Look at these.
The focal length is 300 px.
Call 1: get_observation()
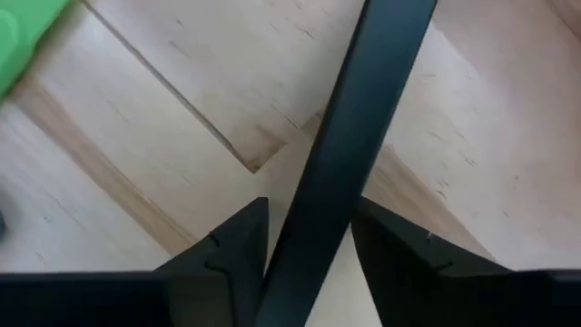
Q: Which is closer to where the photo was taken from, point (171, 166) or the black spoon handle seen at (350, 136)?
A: The black spoon handle seen at (350, 136).
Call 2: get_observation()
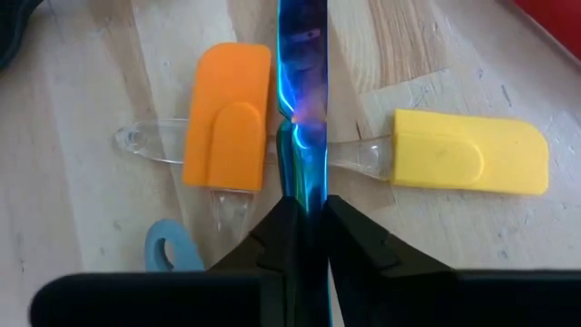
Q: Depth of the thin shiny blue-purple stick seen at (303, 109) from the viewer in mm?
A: Around 103 millimetres.
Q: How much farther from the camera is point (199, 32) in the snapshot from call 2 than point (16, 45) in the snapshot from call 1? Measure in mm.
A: 29 millimetres.
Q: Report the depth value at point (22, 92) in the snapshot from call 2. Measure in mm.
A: Around 132 millimetres.
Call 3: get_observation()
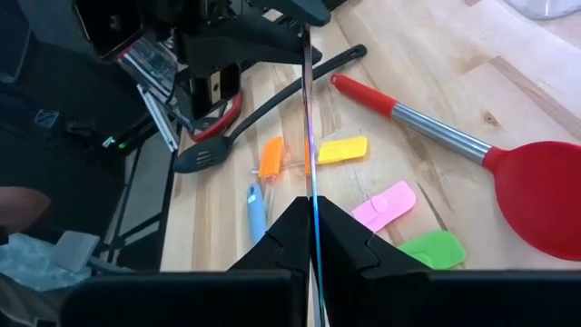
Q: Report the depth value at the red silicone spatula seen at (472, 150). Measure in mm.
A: Around 259 millimetres.
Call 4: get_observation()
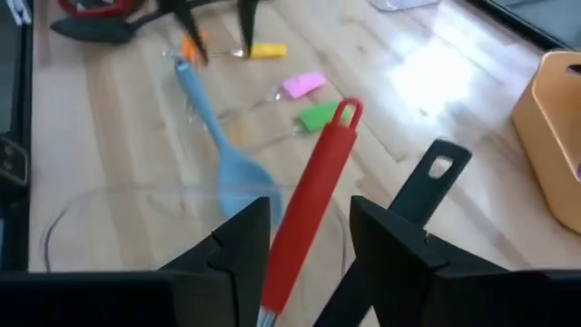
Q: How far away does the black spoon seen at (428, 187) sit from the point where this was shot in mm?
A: Around 182 millimetres.
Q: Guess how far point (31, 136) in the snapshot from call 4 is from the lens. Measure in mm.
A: Around 334 millimetres.
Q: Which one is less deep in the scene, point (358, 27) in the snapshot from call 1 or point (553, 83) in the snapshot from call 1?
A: Point (358, 27) in the snapshot from call 1.
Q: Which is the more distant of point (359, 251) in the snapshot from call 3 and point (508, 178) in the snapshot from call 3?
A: Point (508, 178) in the snapshot from call 3.
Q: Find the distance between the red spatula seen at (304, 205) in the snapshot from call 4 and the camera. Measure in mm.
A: Around 175 millimetres.
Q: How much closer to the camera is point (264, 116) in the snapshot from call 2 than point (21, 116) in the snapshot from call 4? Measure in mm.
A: 238 millimetres.
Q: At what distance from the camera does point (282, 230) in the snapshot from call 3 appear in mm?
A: Around 78 millimetres.
